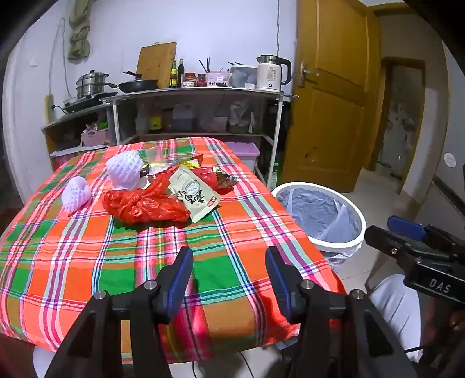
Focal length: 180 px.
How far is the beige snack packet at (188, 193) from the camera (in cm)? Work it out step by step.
Actual span ≈ 8.1 cm
Edge pixels: (170, 177), (210, 212)
Span in pixels = √((210 - 170)² + (212 - 177)²) = 53 px
Distance = focal length · actual span / span in pixels = 180 · 8.1 / 53 = 27.5 cm
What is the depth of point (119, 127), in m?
0.925
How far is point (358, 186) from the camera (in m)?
1.608
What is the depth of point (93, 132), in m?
0.823
